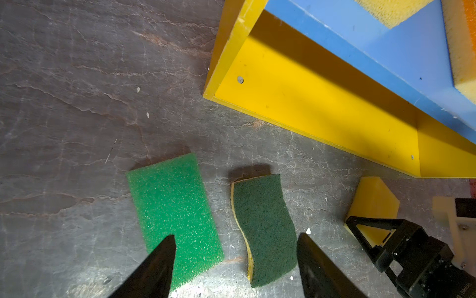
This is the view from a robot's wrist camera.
[request] lateral offset of the wavy dark green sponge at column 265, row 227 from the gripper fingers?
[reply] 3 cm to the right to line up with the wavy dark green sponge at column 265, row 227.
[request] Is the bright green sponge at column 175, row 214 left or right of the robot hand?
[reply] Left, no doubt.
[request] By how much should the gripper move forward to bring its tips level with the wavy dark green sponge at column 265, row 227?
[reply] 7 cm more.
[request] If I'm looking through this camera, how far away is the bright green sponge at column 175, row 214?
[reply] About 17 cm.
